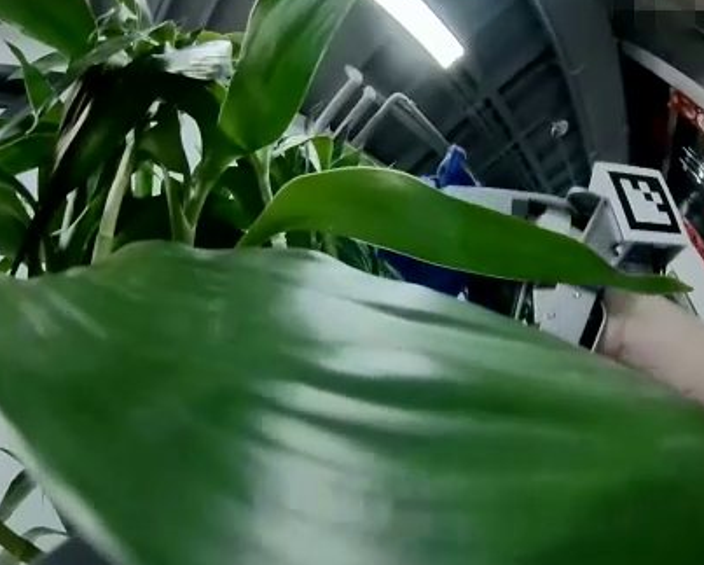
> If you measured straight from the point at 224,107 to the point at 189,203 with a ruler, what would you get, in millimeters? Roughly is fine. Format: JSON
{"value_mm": 76}
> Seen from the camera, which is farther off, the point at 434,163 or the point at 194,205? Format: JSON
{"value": "point at 434,163"}
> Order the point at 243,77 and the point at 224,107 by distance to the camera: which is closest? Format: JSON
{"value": "point at 243,77"}
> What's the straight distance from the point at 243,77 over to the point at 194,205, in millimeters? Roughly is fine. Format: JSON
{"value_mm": 94}
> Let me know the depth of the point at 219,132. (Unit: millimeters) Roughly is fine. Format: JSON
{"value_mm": 191}
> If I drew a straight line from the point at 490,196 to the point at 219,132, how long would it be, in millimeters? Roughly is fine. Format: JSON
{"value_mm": 216}
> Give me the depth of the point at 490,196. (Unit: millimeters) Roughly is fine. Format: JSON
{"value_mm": 173}
